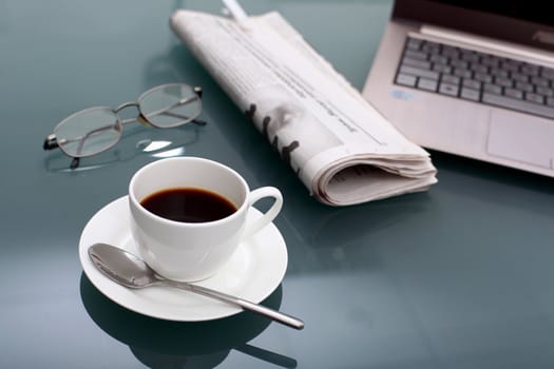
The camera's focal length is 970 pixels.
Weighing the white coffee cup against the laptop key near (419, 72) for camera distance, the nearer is the white coffee cup.
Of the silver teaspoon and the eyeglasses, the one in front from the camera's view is the silver teaspoon.
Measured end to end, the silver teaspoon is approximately 15 cm.
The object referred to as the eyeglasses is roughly 13 cm long.
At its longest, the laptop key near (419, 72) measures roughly 4 cm.
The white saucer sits 63 cm from the camera.
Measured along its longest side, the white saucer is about 14 cm.
